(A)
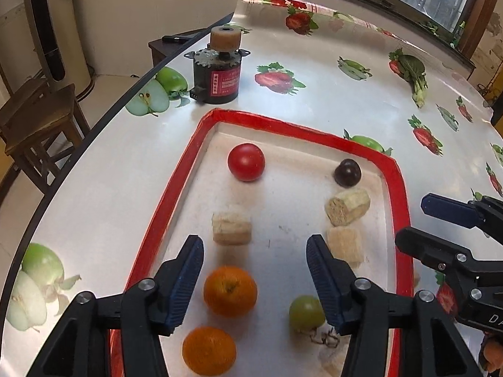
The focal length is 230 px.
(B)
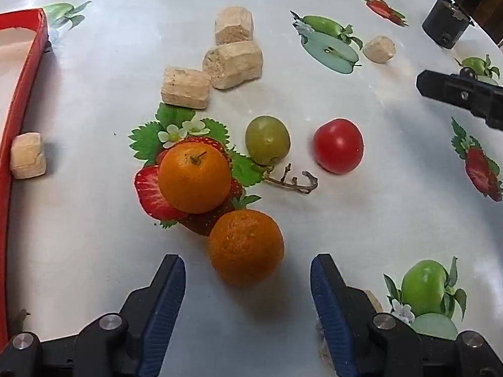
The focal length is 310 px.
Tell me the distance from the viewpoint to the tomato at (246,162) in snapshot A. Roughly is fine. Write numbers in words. nineteen centimetres
